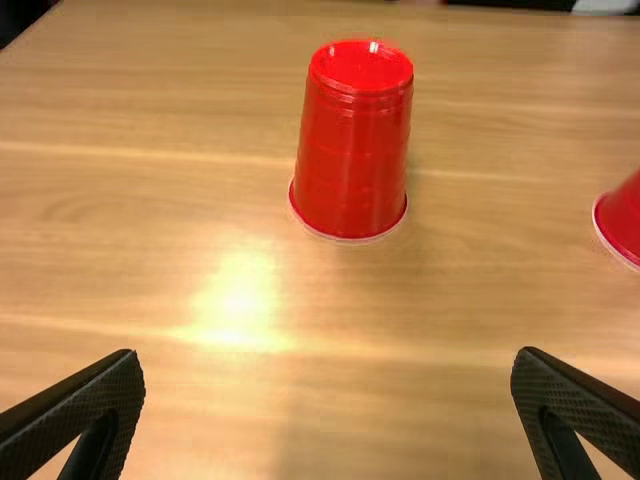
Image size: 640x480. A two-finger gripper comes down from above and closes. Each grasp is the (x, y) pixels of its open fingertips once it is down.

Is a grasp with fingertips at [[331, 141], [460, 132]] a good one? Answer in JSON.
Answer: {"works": false, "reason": "slips"}

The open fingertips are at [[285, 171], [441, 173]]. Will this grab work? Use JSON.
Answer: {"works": false, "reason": "misses"}

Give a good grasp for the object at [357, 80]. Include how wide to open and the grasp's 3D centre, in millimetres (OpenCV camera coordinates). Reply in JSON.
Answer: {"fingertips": [[286, 112], [426, 125]], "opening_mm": 90, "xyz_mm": [20, -76, 250]}

